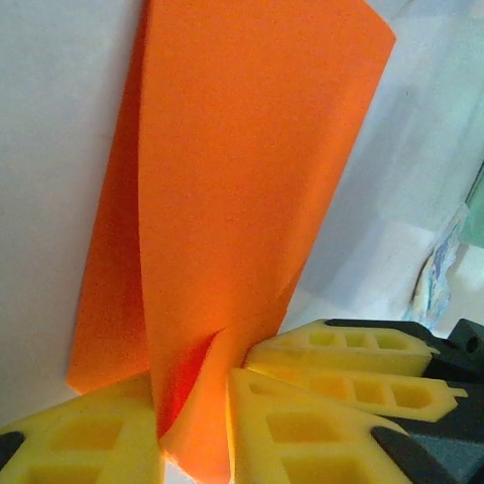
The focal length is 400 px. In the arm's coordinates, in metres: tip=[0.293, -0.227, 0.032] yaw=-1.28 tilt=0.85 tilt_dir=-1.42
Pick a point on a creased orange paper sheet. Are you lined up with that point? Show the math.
Creased orange paper sheet: pixel (248, 93)
Spot straight below the gripper: (175, 373)
Error right in the picture ≈ 0.032 m
Error up in the picture ≈ 0.060 m
Picture right, in the arm's axes = (cos(yaw), sin(yaw)) = (cos(-1.28), sin(-1.28)) = (0.287, -0.958)
Picture up, in the arm's axes = (-sin(yaw), cos(yaw)) = (0.958, 0.287)
Move = error right × picture right + error up × picture up = 0.032 × (0.287, -0.958) + 0.060 × (0.958, 0.287) = (0.067, -0.013) m
Target = tip + move = (0.293, -0.227) + (0.067, -0.013) = (0.360, -0.240) m
Length of the move = √(0.067² + (-0.013)²) = 0.068 m
Lined up (within 0.02 m)? 0.068 ≥ 0.02, so no
